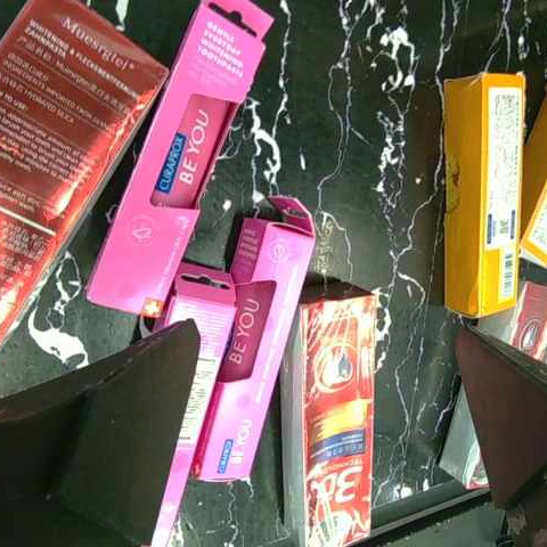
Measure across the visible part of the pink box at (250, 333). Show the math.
Real size ≈ 17.6 cm
Edges: (210, 480), (288, 198)
Apparent size = √((288 - 210)² + (480 - 198)²) = 293 px
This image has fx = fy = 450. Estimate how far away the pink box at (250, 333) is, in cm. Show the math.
Distance from the camera = focal length × real size / apparent size = 450 × 17.6 / 293 = 27.0 cm
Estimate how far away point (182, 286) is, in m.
0.24
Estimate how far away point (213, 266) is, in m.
0.28
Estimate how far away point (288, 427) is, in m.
0.31
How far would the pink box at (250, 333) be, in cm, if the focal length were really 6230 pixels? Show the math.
Distance from the camera = focal length × real size / apparent size = 6230 × 17.6 / 293 = 374.2 cm
